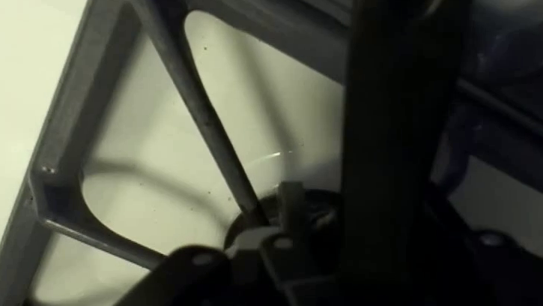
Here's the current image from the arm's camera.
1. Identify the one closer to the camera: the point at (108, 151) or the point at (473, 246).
point at (473, 246)
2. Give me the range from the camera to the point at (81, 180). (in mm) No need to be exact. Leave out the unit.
234
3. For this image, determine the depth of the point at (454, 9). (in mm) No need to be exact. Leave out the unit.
97
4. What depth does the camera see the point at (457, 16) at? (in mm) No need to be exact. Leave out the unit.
98
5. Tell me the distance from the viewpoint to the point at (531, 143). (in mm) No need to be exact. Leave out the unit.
196
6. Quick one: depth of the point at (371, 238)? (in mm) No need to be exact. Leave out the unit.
126
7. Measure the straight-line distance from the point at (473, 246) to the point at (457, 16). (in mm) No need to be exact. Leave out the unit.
55
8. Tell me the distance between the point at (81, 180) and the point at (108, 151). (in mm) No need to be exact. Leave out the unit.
17
